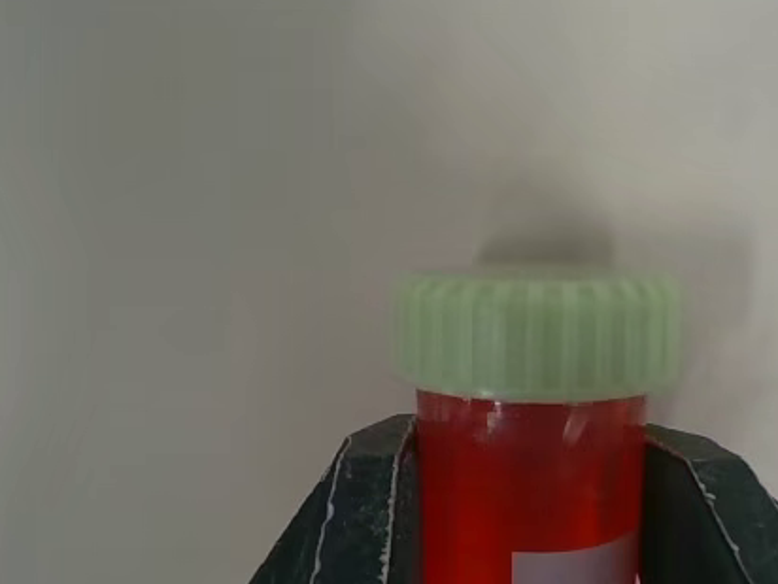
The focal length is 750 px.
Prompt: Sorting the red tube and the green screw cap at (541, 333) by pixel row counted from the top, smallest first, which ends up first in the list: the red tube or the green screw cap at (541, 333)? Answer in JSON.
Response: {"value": "the green screw cap"}

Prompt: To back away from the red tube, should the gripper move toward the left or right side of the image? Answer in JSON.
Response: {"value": "left"}

